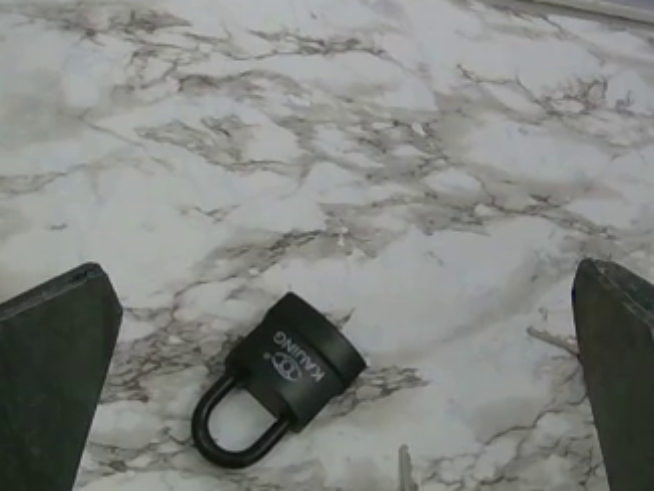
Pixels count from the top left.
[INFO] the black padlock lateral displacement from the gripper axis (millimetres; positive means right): -34
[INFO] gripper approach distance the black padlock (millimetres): 101
